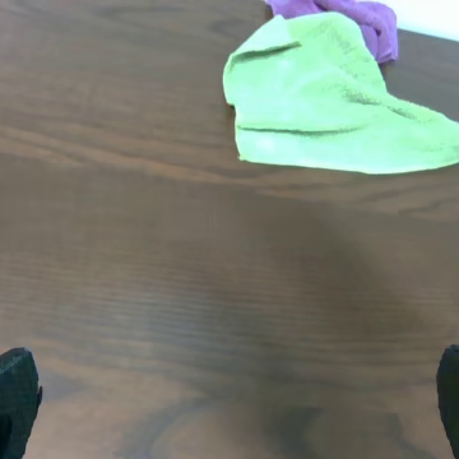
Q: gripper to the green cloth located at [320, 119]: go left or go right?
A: right
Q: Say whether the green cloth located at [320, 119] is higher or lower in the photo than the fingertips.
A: higher
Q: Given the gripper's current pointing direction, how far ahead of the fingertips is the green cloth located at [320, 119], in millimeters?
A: 353
